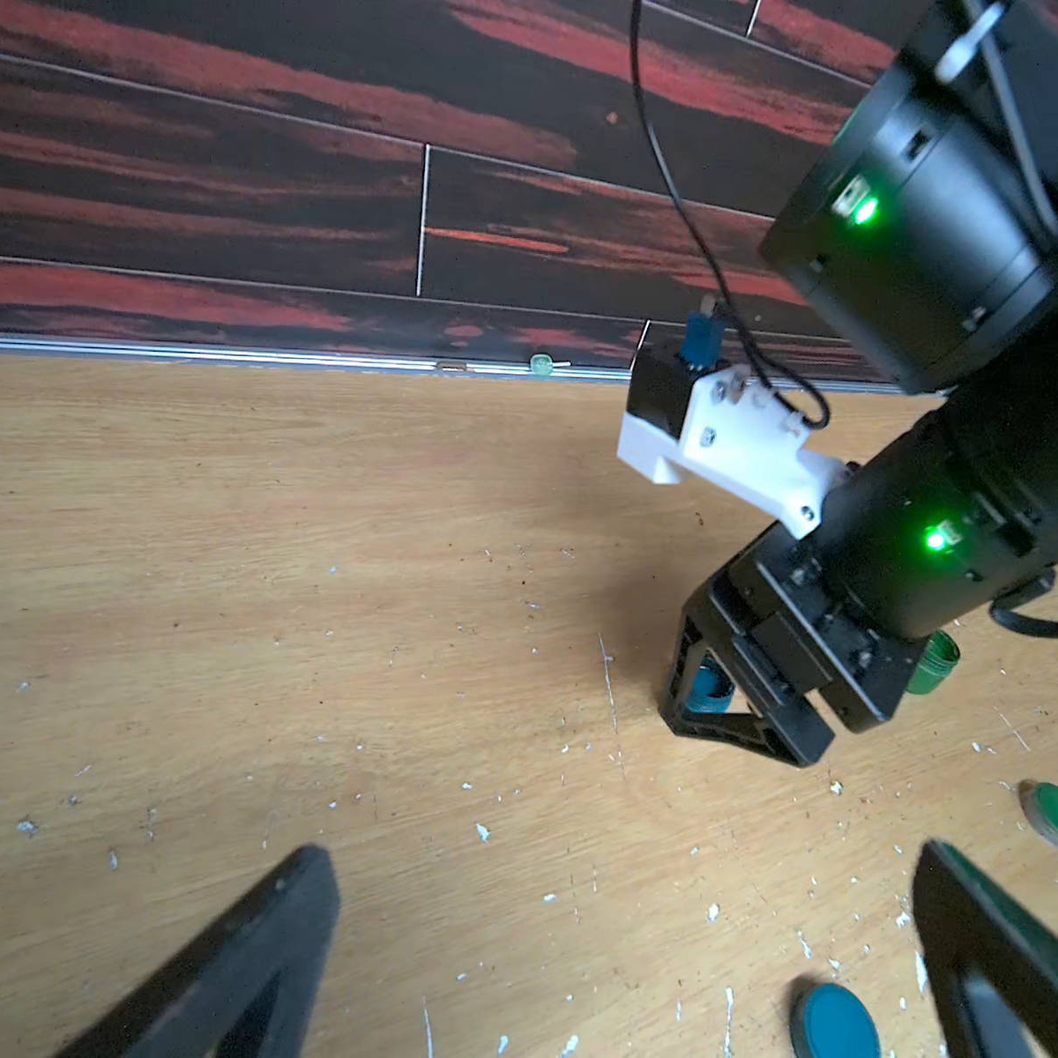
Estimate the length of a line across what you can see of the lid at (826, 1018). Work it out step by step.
Physical size ~ 3.4 cm
Edges: (788, 1018), (871, 1018)
Apparent size = 871 - 788 = 83 px
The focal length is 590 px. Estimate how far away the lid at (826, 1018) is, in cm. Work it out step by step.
Depth = focal length * physical size / apparent size = 590 * 3.4 / 83 = 24.2 cm
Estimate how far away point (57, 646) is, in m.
0.264
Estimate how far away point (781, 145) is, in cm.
51.1
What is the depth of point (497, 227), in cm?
47.6
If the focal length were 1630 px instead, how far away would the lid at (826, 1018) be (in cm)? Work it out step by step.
Depth = focal length * physical size / apparent size = 1630 * 3.4 / 83 = 66.8 cm
